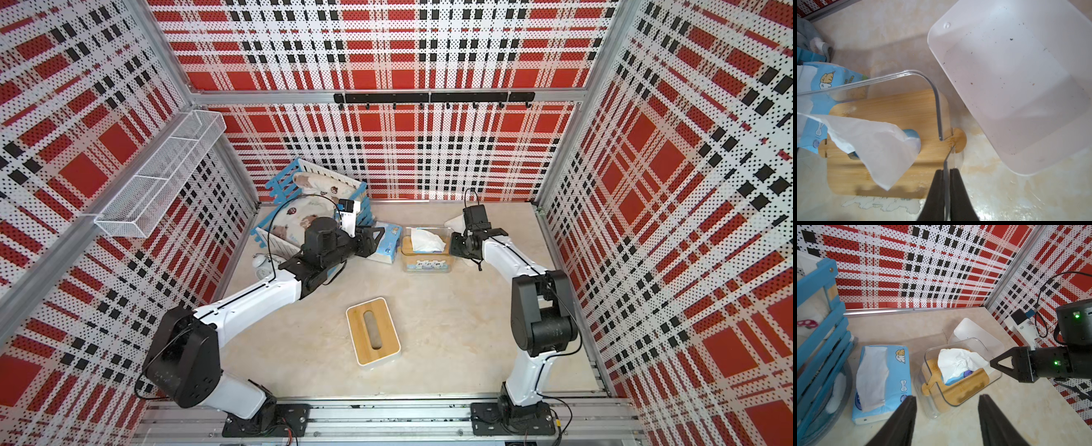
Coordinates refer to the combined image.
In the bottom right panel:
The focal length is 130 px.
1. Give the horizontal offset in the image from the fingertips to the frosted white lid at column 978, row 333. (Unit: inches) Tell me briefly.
Estimate: 4.9 in to the right.
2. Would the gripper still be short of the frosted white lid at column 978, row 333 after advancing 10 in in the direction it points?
yes
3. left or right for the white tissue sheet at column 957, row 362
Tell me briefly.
Going by the photo, right.
